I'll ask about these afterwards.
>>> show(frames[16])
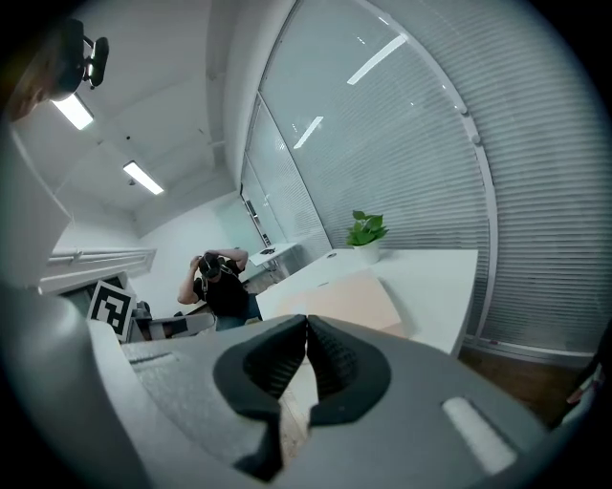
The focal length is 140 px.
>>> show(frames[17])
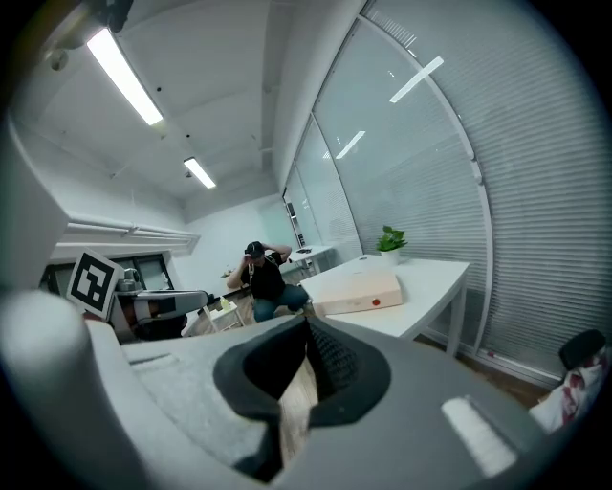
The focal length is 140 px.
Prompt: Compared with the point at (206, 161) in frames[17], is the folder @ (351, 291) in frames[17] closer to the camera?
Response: Yes.

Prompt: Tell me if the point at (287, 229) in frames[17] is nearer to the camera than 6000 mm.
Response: Yes.

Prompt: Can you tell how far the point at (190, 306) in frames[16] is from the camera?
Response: Roughly 3107 mm.

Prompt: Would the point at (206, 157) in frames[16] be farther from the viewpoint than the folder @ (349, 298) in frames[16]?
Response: Yes.

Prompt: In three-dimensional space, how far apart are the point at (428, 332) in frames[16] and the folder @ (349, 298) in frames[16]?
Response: About 190 mm.

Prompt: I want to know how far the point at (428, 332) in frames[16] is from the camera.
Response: It's 201 mm away.

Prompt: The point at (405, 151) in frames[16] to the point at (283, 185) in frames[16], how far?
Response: Close to 1244 mm.

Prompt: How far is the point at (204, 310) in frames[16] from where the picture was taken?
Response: It's roughly 3157 mm from the lens.

